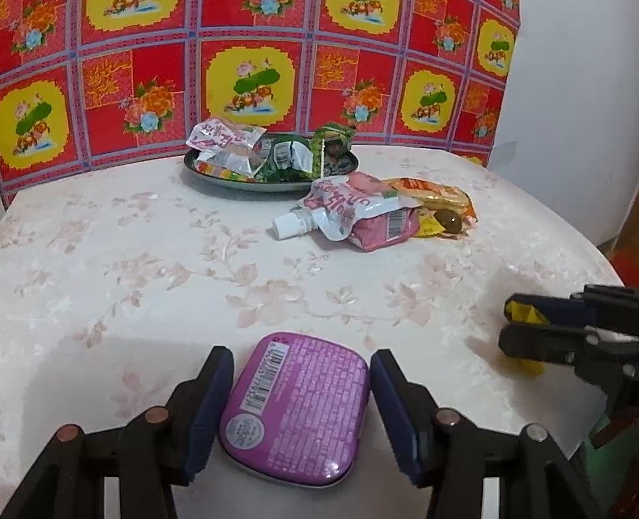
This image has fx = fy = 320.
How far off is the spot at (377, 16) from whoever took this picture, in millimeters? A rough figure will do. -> 343
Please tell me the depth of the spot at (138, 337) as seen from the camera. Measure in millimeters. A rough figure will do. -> 132
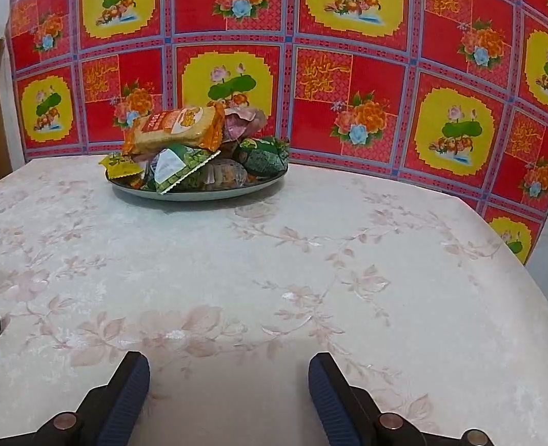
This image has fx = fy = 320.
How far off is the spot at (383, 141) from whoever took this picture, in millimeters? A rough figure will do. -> 373
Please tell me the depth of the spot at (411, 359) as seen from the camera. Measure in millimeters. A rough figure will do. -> 131
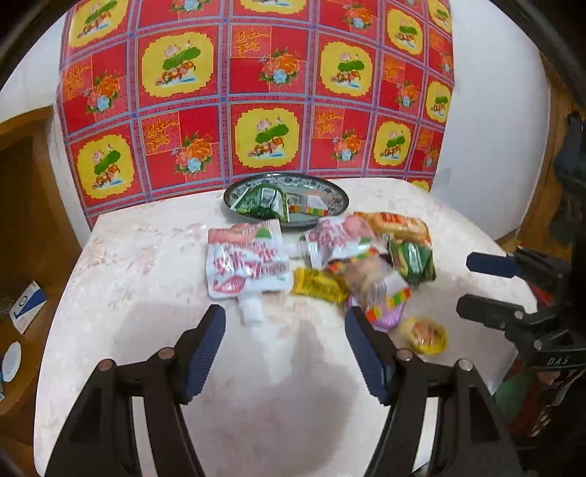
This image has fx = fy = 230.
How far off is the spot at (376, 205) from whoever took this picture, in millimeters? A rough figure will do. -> 338
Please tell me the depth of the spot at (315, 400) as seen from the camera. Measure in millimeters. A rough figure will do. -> 120
